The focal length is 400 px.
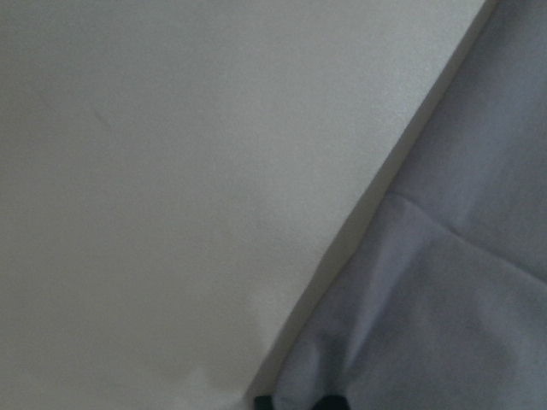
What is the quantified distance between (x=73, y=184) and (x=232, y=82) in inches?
2.79

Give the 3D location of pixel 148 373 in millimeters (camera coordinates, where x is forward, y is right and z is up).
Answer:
(147, -47, -62)

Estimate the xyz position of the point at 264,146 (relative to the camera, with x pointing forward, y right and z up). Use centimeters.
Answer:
(15.6, -0.4, 2.4)

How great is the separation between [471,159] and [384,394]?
0.10m

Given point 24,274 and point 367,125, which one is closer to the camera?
point 24,274

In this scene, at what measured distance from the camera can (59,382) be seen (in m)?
0.14

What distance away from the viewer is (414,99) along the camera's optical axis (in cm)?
16.5

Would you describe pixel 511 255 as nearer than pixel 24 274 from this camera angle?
No

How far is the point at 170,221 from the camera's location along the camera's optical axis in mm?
150

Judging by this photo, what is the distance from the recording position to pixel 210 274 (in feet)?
0.50

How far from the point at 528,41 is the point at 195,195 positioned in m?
0.16

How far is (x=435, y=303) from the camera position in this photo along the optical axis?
0.17 meters

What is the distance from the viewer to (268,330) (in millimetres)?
154

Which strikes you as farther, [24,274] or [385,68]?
[385,68]

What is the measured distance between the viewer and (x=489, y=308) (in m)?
0.17

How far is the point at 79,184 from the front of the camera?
145 millimetres

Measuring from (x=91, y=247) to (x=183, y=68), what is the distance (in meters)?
0.07

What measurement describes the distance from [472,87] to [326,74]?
63mm

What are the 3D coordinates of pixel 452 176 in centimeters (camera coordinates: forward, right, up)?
(16.4, 7.4, 1.3)

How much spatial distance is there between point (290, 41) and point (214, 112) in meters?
0.04

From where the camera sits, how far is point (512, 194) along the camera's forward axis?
169mm
